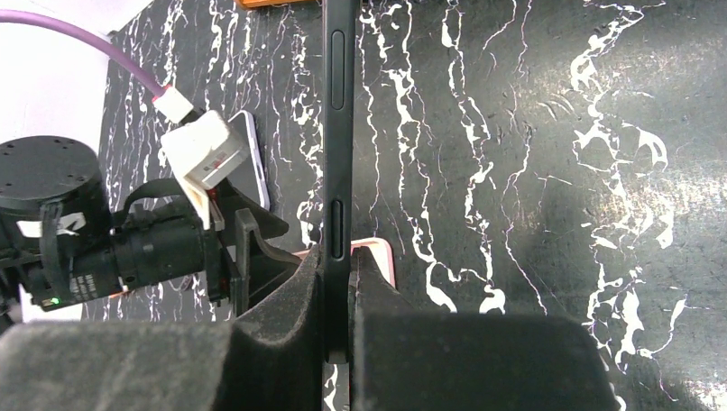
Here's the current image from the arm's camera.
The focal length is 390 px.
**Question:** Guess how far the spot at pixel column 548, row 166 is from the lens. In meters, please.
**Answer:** About 0.291 m.

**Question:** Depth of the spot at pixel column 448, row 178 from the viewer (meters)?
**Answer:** About 0.336 m.

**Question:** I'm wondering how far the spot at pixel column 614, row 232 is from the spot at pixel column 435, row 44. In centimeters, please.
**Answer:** About 22.4 cm.

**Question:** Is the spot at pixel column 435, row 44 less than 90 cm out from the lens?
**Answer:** Yes.

